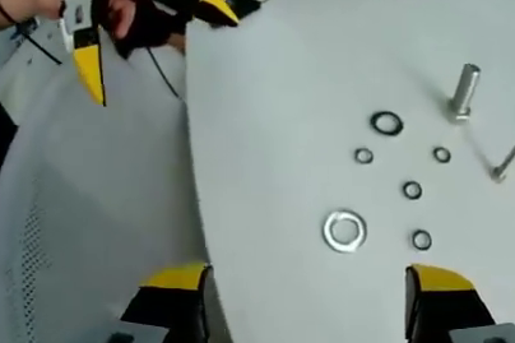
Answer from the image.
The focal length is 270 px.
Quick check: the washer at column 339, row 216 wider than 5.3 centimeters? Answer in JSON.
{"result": false}

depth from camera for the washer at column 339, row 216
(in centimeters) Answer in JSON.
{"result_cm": 21.3}

